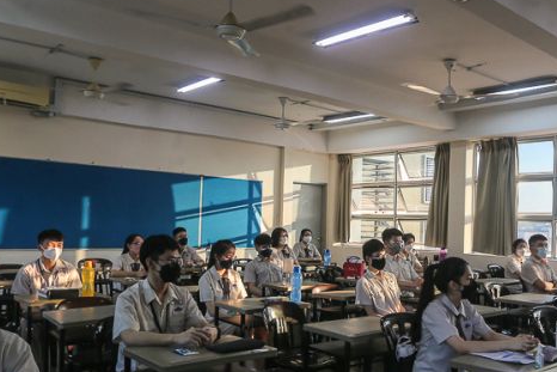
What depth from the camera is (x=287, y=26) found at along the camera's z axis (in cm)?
535

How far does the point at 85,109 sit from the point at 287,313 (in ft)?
18.5

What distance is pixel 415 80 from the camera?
705cm

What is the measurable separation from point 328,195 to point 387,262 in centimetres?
478

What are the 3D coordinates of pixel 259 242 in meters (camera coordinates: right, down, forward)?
(-0.18, 0.67, 6.46)

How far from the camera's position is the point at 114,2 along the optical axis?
16.4 feet

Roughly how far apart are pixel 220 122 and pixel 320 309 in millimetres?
5055

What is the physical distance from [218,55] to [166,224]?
3.97m

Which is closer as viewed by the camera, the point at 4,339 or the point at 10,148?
the point at 4,339

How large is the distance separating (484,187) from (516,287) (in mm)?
2587

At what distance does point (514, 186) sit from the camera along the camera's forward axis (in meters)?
8.08

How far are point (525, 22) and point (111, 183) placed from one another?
21.4 ft

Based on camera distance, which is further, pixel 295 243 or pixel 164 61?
pixel 295 243

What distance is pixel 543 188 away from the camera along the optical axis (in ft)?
26.0

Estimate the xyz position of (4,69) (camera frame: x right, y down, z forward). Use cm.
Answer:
(-338, -143, 766)

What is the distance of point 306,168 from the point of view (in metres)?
11.0

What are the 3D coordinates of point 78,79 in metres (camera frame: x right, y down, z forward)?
(-2.64, -1.41, 8.09)

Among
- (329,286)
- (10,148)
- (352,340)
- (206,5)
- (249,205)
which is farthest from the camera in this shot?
(249,205)

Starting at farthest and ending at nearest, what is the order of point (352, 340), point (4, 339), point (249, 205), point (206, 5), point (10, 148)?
point (249, 205) > point (10, 148) > point (206, 5) > point (352, 340) > point (4, 339)

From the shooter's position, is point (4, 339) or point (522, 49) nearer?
point (4, 339)

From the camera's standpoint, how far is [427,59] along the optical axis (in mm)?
6074

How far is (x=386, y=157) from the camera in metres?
10.6

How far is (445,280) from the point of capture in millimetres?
2838
